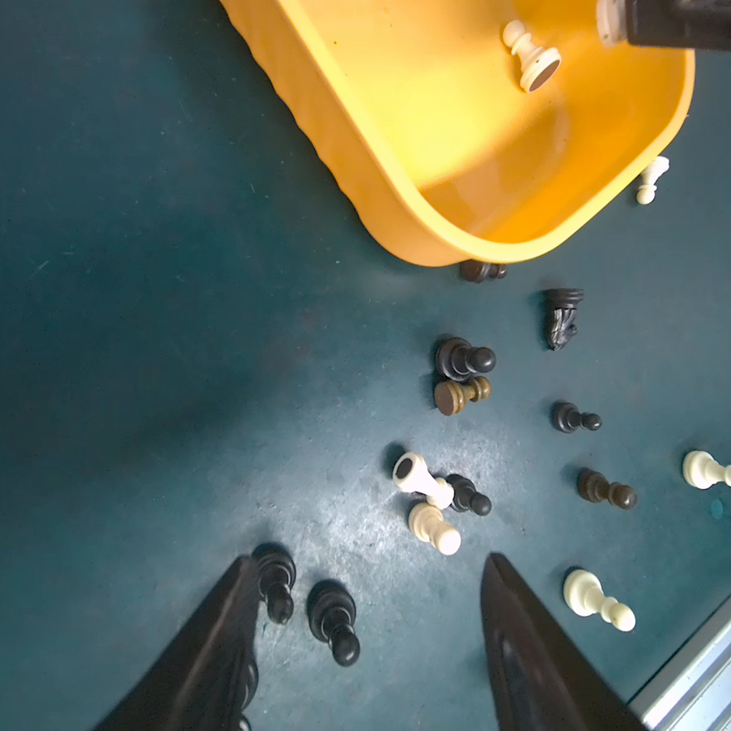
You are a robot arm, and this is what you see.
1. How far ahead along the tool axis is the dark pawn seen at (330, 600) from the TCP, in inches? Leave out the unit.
1.9
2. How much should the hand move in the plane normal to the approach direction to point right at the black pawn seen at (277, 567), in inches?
1.4 to the left, 2.3 down
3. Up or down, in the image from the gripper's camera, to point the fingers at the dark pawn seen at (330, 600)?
down
